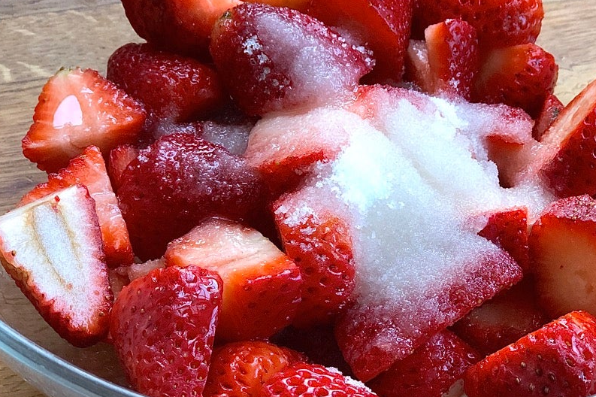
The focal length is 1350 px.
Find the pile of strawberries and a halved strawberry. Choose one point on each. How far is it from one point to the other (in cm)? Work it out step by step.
Pile of strawberries: at (344, 201), depth ≈ 34.1 cm
Halved strawberry: at (58, 262), depth ≈ 32.7 cm
Gap across the image ≈ 7.1 cm
Depth gap = 34.1 - 32.7 = 1.4 cm
Distance = √(gap across the image² + depth gap²) = √(7.1² + 1.4²) = 7.2 cm
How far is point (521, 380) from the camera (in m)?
0.307
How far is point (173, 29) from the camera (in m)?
0.383
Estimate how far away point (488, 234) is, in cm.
34.5
